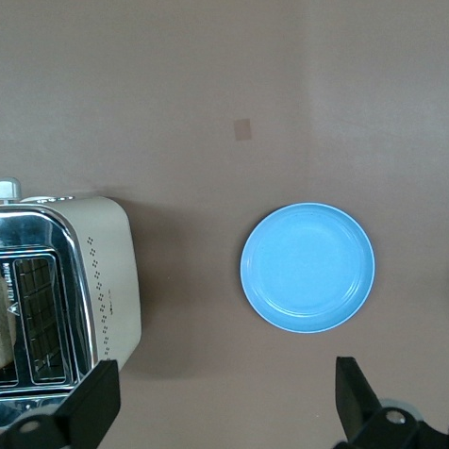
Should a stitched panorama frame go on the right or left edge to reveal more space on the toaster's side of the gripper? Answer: Left
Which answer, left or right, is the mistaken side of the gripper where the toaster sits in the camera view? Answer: Right
